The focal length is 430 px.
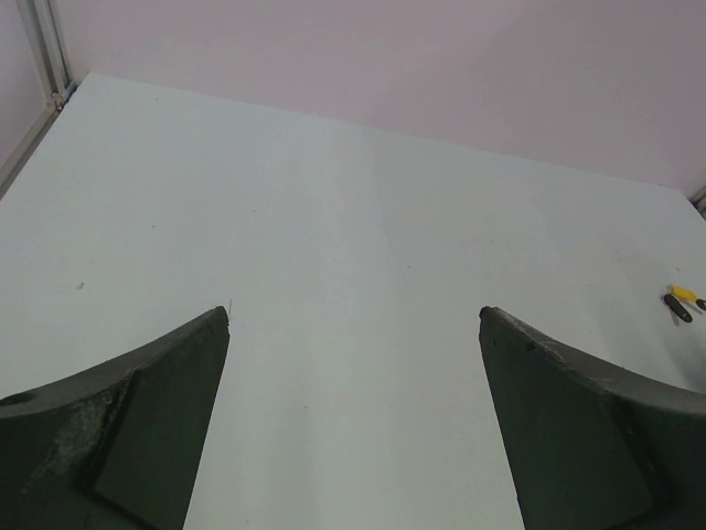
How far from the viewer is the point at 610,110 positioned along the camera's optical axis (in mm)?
735

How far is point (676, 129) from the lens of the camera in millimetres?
772

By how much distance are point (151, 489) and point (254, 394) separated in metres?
0.305

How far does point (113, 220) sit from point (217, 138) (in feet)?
0.671

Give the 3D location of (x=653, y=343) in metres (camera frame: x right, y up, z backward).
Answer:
(0.396, -0.101, -0.569)

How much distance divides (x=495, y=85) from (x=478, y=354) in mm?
451

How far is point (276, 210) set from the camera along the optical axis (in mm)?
551

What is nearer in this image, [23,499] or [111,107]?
[23,499]

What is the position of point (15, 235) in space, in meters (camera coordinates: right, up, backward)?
(-0.346, 0.033, -0.433)

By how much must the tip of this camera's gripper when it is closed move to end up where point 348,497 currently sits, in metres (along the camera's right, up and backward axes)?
(-0.005, -0.171, -0.204)

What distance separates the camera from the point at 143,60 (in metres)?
0.631

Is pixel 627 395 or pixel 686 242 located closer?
pixel 627 395

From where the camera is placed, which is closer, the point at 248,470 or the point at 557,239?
the point at 248,470

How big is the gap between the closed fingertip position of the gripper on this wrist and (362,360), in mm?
302

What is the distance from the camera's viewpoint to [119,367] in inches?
3.72

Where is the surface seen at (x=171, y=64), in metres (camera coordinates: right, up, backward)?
(-0.277, 0.304, -0.638)

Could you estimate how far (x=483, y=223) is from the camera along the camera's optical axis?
0.641 m

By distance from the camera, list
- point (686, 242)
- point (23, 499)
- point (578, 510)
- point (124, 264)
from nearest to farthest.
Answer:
point (23, 499), point (578, 510), point (124, 264), point (686, 242)

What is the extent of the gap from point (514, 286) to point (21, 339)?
54.1 cm

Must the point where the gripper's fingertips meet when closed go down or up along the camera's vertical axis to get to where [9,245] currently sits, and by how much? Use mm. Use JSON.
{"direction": "up", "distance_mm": 40}

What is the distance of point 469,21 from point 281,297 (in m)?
0.478

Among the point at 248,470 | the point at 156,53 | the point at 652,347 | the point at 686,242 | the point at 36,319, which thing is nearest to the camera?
the point at 248,470

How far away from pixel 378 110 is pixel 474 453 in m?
0.539

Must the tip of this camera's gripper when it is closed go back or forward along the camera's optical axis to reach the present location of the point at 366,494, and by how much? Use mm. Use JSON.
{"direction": "forward", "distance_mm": 210}

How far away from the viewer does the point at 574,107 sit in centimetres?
72.7

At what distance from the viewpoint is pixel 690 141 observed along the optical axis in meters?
0.793

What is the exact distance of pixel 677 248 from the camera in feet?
2.425
